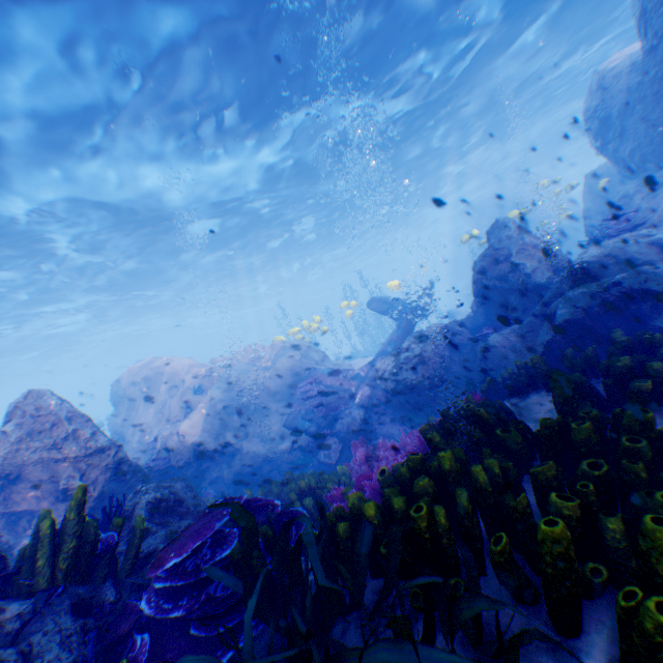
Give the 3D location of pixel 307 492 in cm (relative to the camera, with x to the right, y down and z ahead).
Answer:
(-38, 249, 512)

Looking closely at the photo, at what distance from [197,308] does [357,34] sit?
3810 cm

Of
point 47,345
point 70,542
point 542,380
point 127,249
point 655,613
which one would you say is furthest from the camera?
point 47,345

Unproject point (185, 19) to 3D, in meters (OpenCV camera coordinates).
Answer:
(-3.86, -8.28, 8.79)

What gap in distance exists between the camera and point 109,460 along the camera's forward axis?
739 cm

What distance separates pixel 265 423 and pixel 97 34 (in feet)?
39.2

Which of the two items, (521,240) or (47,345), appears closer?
(521,240)

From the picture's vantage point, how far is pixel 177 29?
8961mm

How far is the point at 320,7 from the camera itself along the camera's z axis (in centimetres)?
984

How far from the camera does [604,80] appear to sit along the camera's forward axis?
10234mm

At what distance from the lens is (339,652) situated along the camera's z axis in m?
1.80

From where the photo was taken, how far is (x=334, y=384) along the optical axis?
479 inches

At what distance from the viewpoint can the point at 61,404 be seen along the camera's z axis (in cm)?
747

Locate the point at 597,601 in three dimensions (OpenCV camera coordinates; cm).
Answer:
(150, 153, 188)

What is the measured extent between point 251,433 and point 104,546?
28.2 feet

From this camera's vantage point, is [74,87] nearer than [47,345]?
Yes

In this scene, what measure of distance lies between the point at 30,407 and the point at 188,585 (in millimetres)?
6816

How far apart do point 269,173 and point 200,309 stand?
103 ft

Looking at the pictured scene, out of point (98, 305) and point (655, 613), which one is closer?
point (655, 613)

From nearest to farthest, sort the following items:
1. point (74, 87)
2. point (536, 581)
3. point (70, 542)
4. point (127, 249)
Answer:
point (536, 581)
point (70, 542)
point (74, 87)
point (127, 249)

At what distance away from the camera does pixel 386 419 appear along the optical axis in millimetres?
10852

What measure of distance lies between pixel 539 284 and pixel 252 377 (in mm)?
10414

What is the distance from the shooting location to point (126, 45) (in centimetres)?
888
